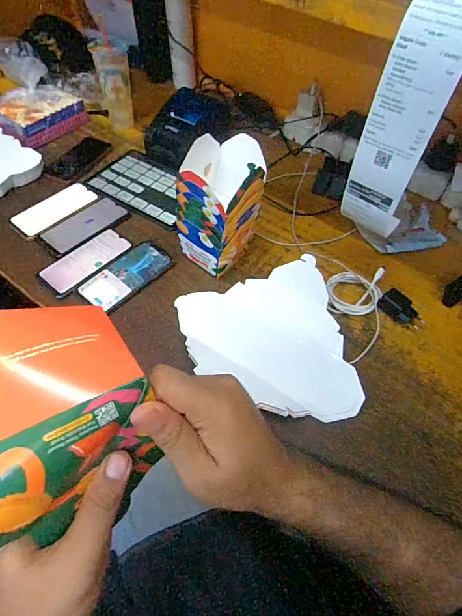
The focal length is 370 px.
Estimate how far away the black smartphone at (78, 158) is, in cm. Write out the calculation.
Opposite edges: (54, 177), (104, 141)
Actual span across the view: about 14.8 cm
Apparent span = sqrt((104 - 54)^2 + (177 - 141)^2) = 62 px
Depth = focal length * actual span / apparent span = 370 * 14.8 / 62 = 88.3 cm
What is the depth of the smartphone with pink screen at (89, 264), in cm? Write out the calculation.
Opposite edges: (48, 285), (122, 237)
Actual span across the view: about 16.1 cm
Apparent span = sqrt((122 - 48)^2 + (285 - 237)^2) = 88 px
Depth = focal length * actual span / apparent span = 370 * 16.1 / 88 = 67.7 cm
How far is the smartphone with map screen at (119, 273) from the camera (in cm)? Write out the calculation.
Opposite edges: (89, 303), (162, 250)
Actual span across the view: about 16.1 cm
Apparent span = sqrt((162 - 89)^2 + (303 - 250)^2) = 90 px
Depth = focal length * actual span / apparent span = 370 * 16.1 / 90 = 66.2 cm
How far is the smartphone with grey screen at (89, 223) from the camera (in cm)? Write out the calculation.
Opposite edges: (49, 246), (119, 205)
Actual span across the view: about 15.9 cm
Apparent span = sqrt((119 - 49)^2 + (246 - 205)^2) = 81 px
Depth = focal length * actual span / apparent span = 370 * 15.9 / 81 = 72.6 cm
